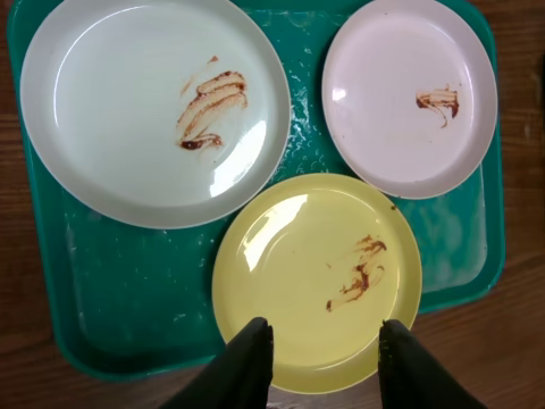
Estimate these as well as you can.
> What forward advance puts the fingertips level with the teal tray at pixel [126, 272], in millimeters? Just the number.
162
> Quick one: lateral offset from the jaws to the teal tray, in millimeters?
155 to the left
> How far apart sideways are the gripper tips and the pale yellow plate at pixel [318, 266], and in what direction, in millimeters?
6 to the left
> What depth would a depth sensor at the camera report for the pale yellow plate, in millimeters? Just the number.
326
